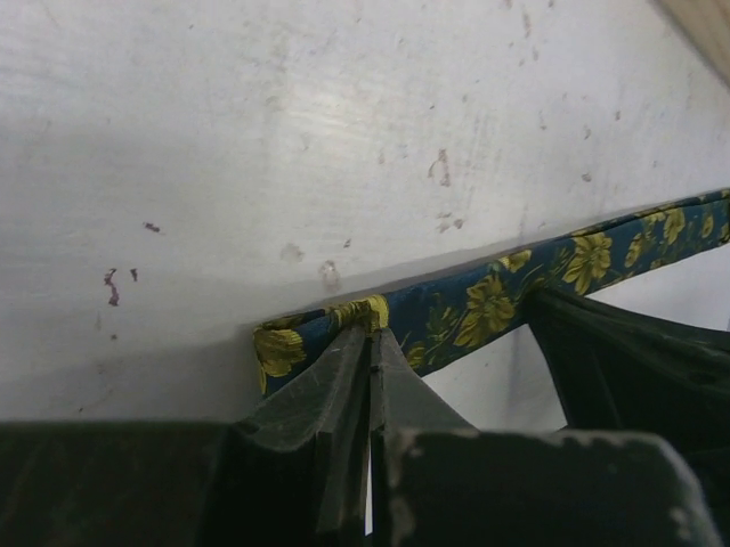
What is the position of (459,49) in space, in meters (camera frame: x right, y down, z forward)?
(0.033, -0.079, 0.174)

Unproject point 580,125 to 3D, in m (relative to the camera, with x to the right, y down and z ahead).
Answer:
(0.109, -0.074, 0.244)

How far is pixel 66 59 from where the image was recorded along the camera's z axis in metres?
0.100

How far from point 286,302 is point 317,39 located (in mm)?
74

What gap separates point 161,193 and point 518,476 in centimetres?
10.8

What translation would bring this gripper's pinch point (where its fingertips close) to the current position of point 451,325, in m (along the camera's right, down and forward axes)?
(0.032, 0.001, 0.038)

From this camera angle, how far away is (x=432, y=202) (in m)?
0.181

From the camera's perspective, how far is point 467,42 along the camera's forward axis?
0.577 feet

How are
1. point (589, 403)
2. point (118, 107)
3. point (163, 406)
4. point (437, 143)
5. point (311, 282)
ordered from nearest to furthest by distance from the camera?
point (118, 107), point (163, 406), point (311, 282), point (437, 143), point (589, 403)

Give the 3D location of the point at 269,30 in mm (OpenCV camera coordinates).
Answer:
(-24, -62, 126)

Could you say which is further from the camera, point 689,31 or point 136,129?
point 689,31

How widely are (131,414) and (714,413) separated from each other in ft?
0.604

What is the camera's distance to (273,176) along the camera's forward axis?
0.135m

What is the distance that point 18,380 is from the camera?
0.347 ft

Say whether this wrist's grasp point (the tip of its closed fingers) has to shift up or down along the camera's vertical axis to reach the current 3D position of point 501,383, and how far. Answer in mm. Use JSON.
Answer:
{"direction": "down", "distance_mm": 36}

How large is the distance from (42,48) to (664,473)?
0.390ft

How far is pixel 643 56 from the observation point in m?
0.278

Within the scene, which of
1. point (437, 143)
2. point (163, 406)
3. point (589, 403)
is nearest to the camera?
point (163, 406)

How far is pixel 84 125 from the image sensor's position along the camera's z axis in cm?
10.4

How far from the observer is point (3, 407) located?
0.105 metres

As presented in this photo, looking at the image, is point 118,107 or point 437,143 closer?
point 118,107

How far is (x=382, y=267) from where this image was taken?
17.1 centimetres

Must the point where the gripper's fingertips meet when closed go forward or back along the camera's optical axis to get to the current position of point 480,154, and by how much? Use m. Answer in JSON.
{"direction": "forward", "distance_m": 0.046}

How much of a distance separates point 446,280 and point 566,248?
0.288 ft

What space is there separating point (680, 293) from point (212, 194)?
44.7 centimetres

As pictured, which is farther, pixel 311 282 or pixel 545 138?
pixel 545 138

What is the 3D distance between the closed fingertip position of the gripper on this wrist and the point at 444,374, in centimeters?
7.3
